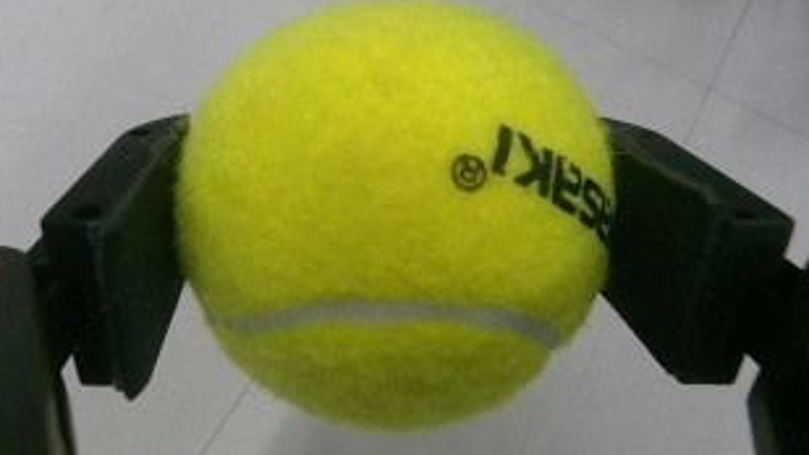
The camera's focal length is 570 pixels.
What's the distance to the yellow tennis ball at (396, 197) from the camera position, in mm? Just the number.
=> 76
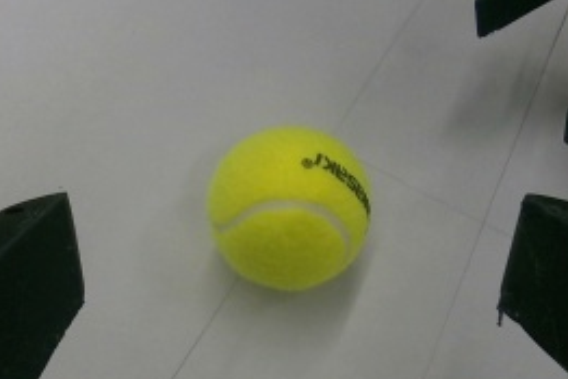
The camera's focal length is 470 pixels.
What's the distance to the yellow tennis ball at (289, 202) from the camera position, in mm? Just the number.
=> 165
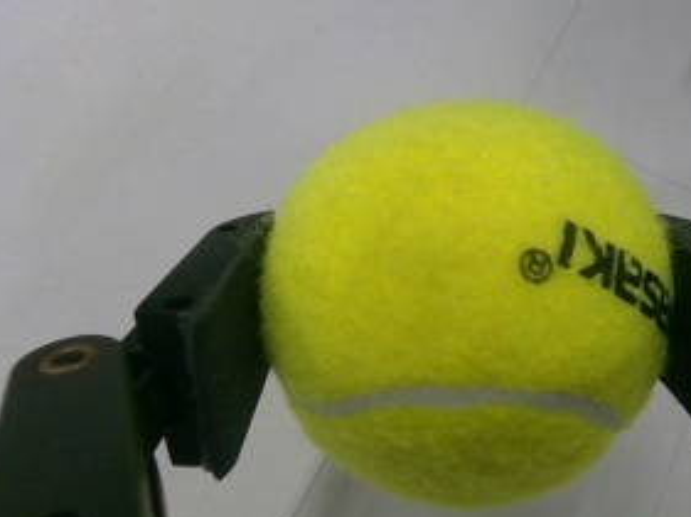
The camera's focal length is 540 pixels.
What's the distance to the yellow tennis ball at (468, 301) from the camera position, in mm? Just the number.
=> 76
